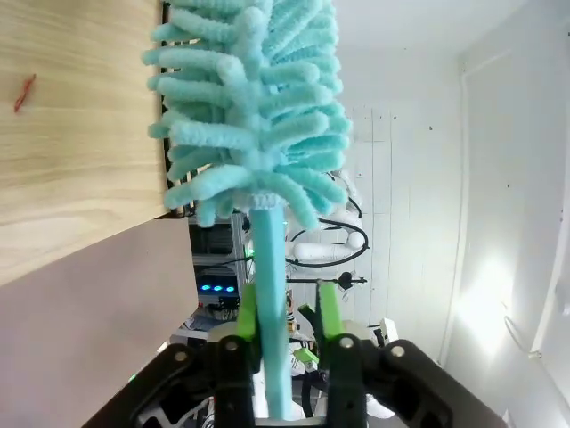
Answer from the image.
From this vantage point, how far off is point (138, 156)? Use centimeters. It's roughly 22 cm from the lens.
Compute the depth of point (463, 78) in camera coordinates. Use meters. 2.94 m.
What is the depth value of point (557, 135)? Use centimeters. 161 cm.
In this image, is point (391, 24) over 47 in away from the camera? yep
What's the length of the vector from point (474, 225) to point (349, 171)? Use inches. The distance is about 58 in.
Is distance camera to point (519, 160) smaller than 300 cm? yep
